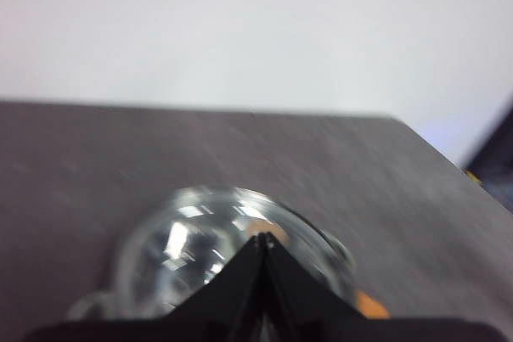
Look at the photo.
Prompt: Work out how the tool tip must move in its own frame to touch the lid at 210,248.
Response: Measured from the fingertips in the gripper frame, the lid at 210,248 lies 61 millimeters to the left, 171 millimeters down and 269 millimeters forward.

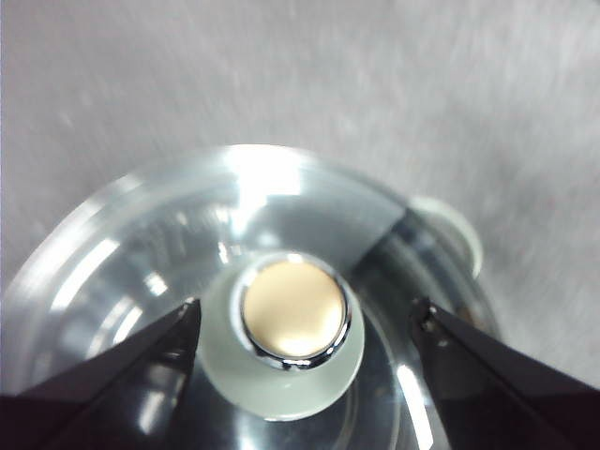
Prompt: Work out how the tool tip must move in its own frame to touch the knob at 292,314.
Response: Measured from the fingertips in the gripper frame, the knob at 292,314 lies 5 millimeters to the left, 15 millimeters down and 22 millimeters forward.

